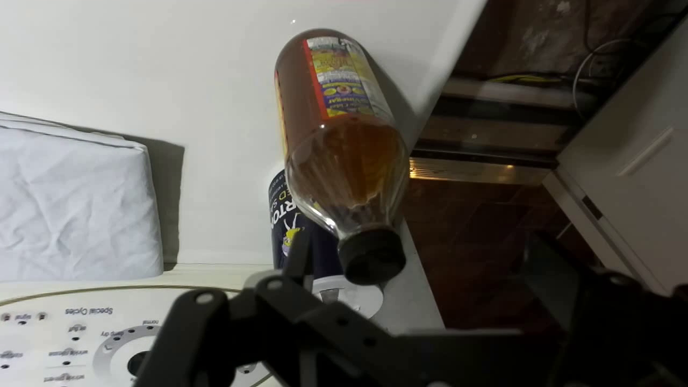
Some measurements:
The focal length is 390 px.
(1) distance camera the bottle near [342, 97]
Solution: 0.216 m
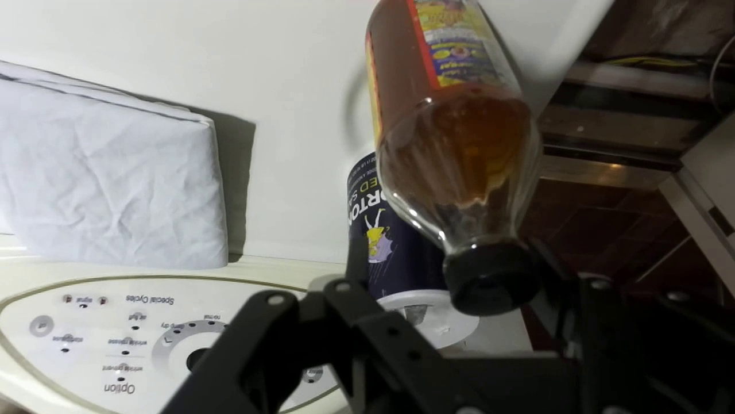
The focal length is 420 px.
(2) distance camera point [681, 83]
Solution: 1.314 m
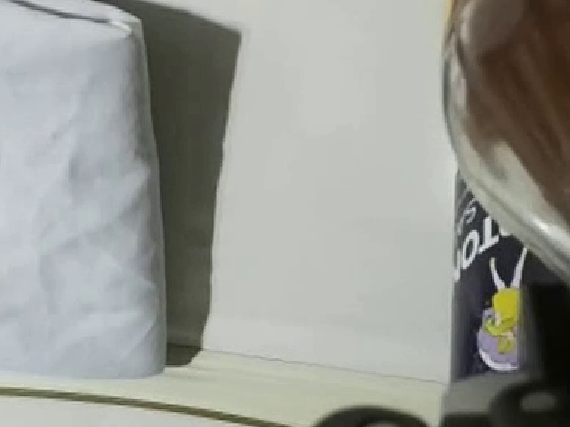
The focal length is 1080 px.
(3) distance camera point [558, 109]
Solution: 0.165 m
